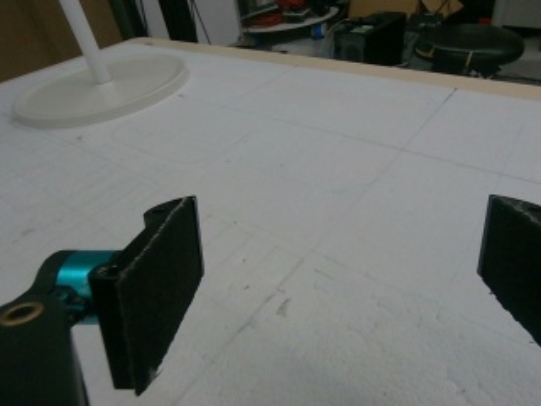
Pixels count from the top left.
1. What's the depth to the surface at x=5, y=249? No need to be exact. Say it as you would aloud.
Twenty-six centimetres
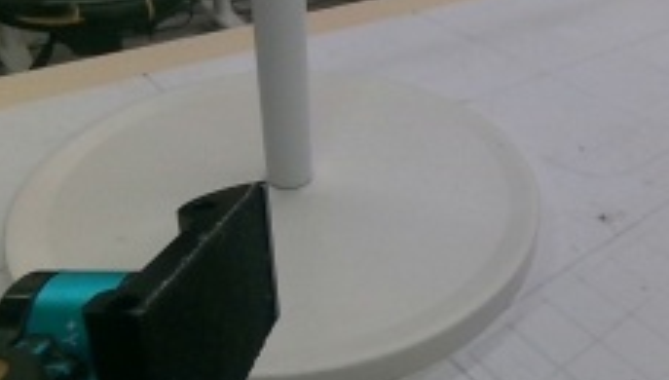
2. What's the depth to the surface at x=436, y=86? No need to be exact. Say it as you would aloud.
Thirty-seven centimetres
